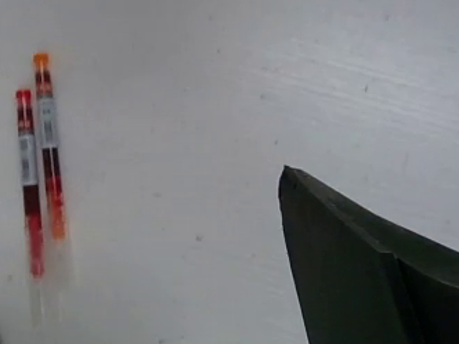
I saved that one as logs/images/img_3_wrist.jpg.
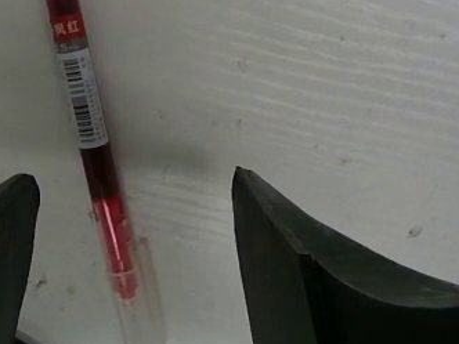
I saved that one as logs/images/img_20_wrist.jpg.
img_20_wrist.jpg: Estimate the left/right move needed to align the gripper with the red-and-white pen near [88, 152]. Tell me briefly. 1.4 cm to the left to line up with the red-and-white pen near [88, 152].
